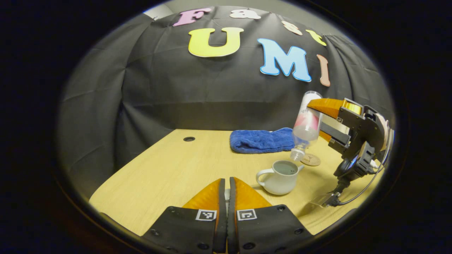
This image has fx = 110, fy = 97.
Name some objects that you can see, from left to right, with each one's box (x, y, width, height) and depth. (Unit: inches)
blue towel: [230, 127, 65, 26], 16.6 in
white ceramic pitcher: [256, 160, 48, 35], 7.4 in
round wooden coaster: [301, 153, 20, 13], 12.7 in

